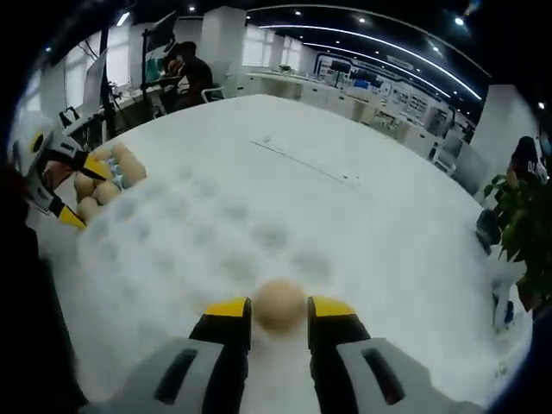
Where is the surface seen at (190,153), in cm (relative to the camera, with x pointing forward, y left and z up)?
(33.7, 18.9, 12.5)

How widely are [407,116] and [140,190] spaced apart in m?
3.322

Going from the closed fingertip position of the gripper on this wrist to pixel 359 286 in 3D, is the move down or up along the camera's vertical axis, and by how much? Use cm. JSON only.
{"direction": "down", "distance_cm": 3.0}

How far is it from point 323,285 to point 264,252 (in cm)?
6.5

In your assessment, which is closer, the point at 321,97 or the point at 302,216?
the point at 302,216

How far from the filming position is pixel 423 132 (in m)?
1.649

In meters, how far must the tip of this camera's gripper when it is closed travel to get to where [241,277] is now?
0.050

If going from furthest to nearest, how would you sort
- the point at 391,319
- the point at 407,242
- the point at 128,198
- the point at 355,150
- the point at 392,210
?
1. the point at 355,150
2. the point at 392,210
3. the point at 407,242
4. the point at 128,198
5. the point at 391,319

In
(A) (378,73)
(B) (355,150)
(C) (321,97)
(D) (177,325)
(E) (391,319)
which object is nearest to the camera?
(D) (177,325)

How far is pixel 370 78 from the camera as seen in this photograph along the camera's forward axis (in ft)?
11.825

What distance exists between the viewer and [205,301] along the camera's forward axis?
12.8 cm

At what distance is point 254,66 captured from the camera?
12.459 ft

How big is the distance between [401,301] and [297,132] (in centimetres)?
48.1

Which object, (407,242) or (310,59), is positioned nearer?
(407,242)

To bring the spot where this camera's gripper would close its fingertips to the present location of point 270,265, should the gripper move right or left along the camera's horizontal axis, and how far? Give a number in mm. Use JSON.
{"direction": "left", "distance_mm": 20}

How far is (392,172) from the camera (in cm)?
41.6

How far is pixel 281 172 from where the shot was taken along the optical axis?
326 millimetres

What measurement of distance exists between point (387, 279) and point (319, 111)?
809 mm

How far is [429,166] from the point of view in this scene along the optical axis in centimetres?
57.8

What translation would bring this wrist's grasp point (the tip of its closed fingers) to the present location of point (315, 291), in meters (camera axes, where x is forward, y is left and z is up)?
(0.023, -0.021, -0.015)

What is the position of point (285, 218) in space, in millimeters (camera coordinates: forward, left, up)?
(207, -7, -6)

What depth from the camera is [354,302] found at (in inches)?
6.68

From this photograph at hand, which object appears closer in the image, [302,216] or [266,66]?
[302,216]

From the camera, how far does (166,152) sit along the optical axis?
33.7 cm

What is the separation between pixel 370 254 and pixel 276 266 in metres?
0.139

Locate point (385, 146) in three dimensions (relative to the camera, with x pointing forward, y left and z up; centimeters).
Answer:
(58.0, -41.1, 25.8)

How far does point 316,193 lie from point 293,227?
0.115m
